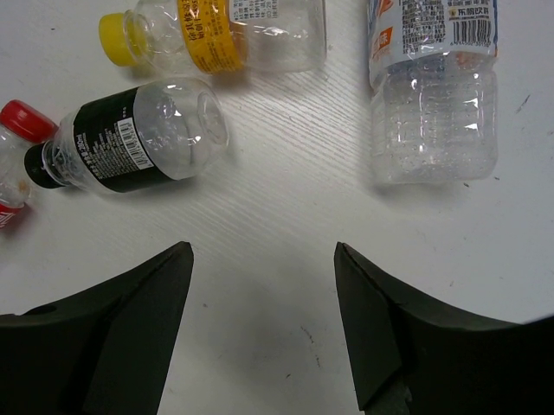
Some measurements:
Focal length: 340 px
Measure point x=417, y=313 to the black-labelled bottle at x=131, y=143, straight line. Use cm.
=> ~17.3 centimetres
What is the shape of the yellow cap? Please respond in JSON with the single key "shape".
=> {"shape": "cylindrical"}
What's the range from the camera to the black-labelled bottle at x=131, y=143? Use cm.
=> ~19.0 centimetres
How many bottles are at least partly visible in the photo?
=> There are four bottles at least partly visible.
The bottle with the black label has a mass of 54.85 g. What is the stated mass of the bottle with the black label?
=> 54.85 g
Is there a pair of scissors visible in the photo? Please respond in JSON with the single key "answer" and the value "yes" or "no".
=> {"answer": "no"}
